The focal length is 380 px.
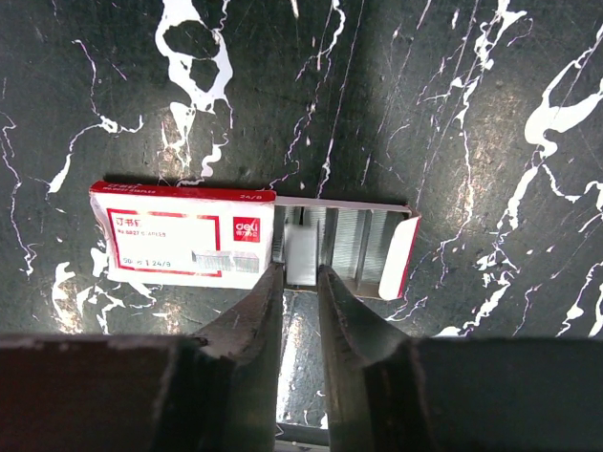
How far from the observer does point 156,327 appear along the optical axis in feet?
0.579

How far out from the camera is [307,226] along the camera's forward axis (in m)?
0.144

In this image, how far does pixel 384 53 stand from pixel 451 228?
0.238 feet

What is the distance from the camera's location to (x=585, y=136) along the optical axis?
13.3 cm

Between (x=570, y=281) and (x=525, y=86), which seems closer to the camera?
(x=525, y=86)

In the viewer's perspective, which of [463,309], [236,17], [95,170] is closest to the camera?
[236,17]

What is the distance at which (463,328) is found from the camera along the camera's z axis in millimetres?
173

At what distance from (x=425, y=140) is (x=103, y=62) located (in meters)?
0.115

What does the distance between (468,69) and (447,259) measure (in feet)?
0.245

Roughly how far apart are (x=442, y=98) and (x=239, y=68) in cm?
7.1

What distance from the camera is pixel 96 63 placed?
0.416 feet

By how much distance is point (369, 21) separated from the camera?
0.119 metres

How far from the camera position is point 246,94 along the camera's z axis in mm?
130

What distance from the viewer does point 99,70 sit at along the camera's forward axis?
128 millimetres

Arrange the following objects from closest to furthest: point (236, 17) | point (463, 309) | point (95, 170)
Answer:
point (236, 17), point (95, 170), point (463, 309)

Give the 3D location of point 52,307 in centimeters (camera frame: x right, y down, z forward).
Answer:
(-11.6, 3.8, 17.3)

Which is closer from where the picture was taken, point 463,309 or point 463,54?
point 463,54

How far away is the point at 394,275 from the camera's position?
0.487ft

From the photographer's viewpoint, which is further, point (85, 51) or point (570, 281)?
point (570, 281)

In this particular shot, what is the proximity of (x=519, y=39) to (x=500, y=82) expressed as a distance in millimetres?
14

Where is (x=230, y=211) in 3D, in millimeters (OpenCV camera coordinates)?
(-26, -5, 137)

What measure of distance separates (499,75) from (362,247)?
7.7cm

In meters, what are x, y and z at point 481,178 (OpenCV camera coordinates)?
(0.068, -0.018, 0.141)
